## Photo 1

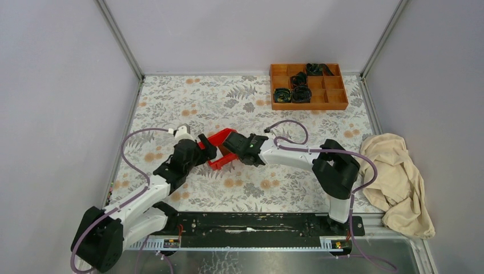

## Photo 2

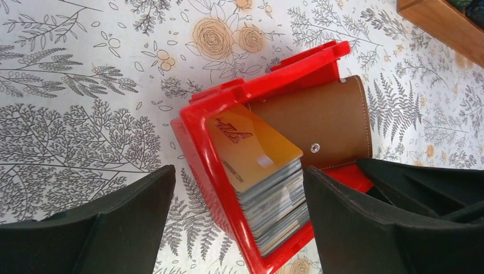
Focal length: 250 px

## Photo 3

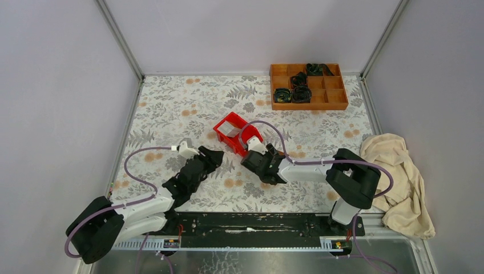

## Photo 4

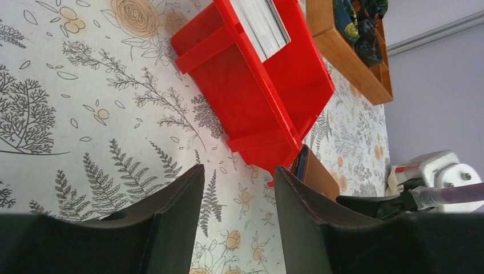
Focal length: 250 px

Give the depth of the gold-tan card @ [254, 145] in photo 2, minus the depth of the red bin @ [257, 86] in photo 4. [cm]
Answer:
-2.7 cm
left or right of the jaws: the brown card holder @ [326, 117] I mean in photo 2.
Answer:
right
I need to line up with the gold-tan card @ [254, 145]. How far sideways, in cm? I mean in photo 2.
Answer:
right by 1.0 cm
